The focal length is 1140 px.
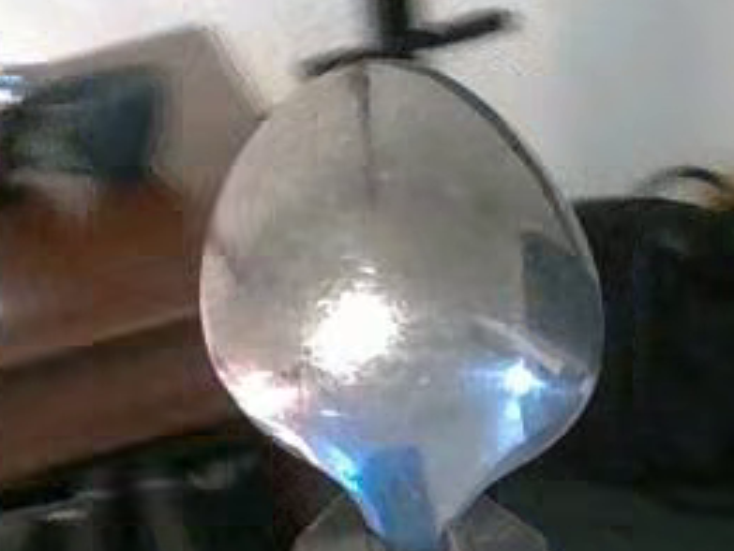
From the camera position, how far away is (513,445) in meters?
0.107

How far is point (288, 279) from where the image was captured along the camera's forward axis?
11.8 centimetres

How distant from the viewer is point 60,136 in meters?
0.719

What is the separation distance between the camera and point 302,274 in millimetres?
117

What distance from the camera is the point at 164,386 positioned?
1.838 ft

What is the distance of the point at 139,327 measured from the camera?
0.542 m

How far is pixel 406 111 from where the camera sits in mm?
131

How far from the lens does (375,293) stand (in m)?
0.112
